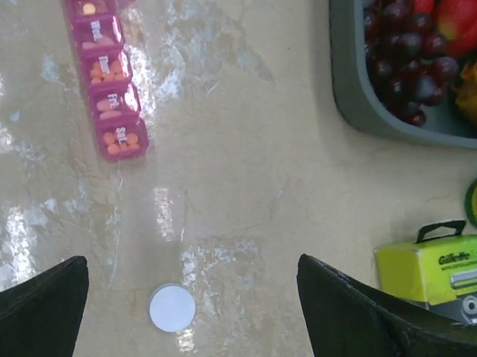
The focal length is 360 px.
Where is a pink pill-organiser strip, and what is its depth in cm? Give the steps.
Location: (96, 24)
Edges: (81, 80), (132, 71)
Apparent size = sqrt((132 - 81)**2 + (80 - 71)**2) = 52 px
Real size ~ 4.3 cm
Distance from the camera = focal length * real size / apparent size = 360 * 4.3 / 52 = 29.8 cm
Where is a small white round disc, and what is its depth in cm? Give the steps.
Location: (173, 306)
Edges: (172, 284), (172, 332)
Apparent size = 332 - 284 = 48 px
Real size ~ 3.9 cm
Distance from the camera = focal length * real size / apparent size = 360 * 3.9 / 48 = 29.2 cm
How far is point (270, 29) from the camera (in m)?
0.337
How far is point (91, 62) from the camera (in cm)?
28.8
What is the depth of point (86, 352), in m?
0.293
